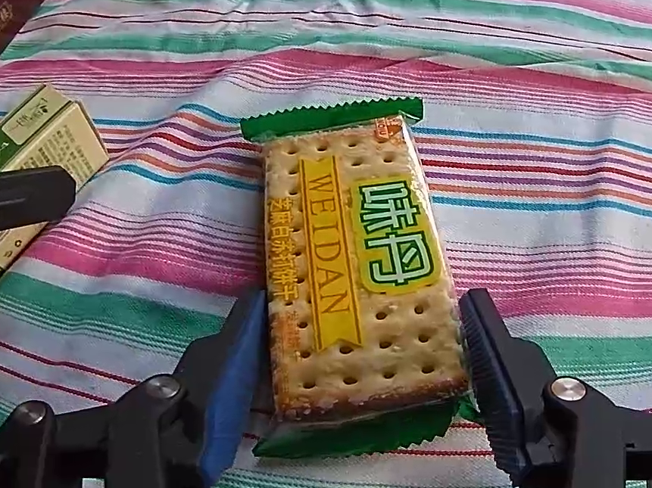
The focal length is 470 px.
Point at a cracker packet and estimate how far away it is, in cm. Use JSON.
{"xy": [362, 302], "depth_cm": 11.0}
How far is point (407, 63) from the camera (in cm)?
19.1
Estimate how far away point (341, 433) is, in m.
0.098
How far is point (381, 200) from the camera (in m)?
0.128
